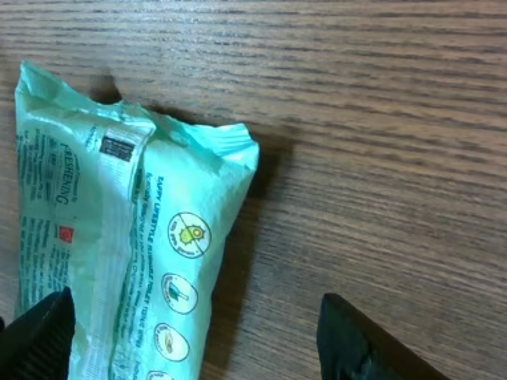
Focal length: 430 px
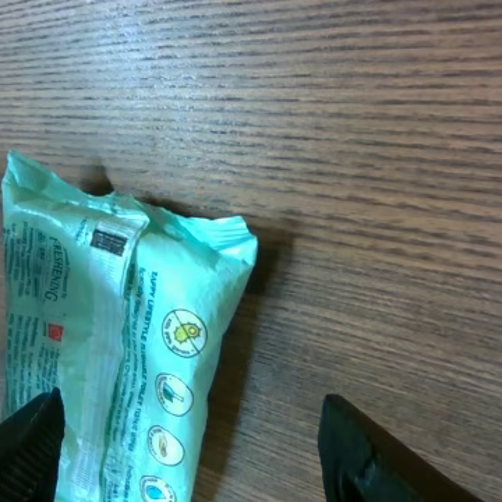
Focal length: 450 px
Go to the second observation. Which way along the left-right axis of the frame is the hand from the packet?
right
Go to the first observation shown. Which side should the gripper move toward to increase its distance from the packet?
right
